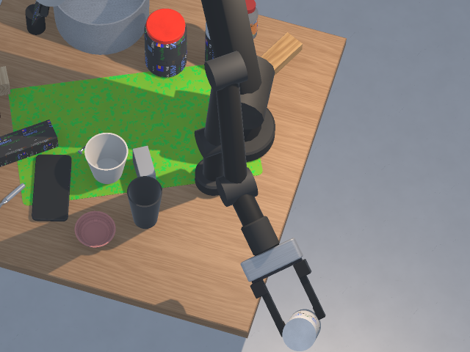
Camera-to-cup at (106, 157) range?
around 14.1 feet
Please estimate how far the phone at (51, 188) lies from the jar at (165, 42).
around 1.2 feet
How far is the spot at (152, 72) from the cup at (106, 157)?
around 0.7 feet
